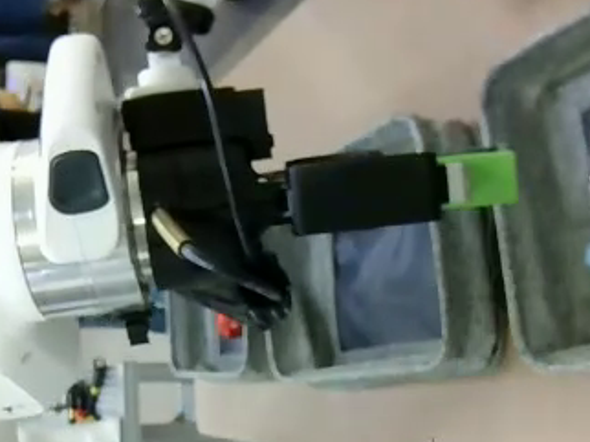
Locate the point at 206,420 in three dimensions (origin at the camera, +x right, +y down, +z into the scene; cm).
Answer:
(-14.9, 34.2, 111.3)

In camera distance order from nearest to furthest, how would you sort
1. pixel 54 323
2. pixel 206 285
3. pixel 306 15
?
pixel 206 285, pixel 54 323, pixel 306 15

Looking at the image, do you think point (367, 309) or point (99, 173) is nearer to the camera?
point (99, 173)

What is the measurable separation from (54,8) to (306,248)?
1.995 metres

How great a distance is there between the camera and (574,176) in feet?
1.623

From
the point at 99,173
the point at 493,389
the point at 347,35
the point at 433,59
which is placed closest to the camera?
the point at 99,173

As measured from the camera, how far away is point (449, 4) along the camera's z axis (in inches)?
25.38

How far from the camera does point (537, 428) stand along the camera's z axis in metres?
0.516

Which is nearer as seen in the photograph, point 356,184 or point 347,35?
point 356,184

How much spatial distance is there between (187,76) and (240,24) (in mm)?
3106

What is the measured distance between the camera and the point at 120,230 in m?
0.264

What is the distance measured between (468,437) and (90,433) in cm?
177.6

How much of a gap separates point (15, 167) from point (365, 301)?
20.47 inches

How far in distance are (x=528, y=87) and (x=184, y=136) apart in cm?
31.2

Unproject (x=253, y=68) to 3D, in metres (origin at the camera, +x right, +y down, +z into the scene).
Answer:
(-0.060, -0.237, 1.033)

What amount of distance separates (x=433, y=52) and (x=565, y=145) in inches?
8.25

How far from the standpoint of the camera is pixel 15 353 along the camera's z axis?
29.8 cm

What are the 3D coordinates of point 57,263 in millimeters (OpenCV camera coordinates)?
(-97, 16, 264)

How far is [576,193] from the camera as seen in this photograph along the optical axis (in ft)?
1.612

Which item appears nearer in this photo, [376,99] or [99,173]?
[99,173]

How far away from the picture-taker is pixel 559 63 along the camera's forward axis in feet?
1.523

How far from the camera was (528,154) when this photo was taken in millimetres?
497

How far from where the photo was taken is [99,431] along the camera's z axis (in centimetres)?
206.5
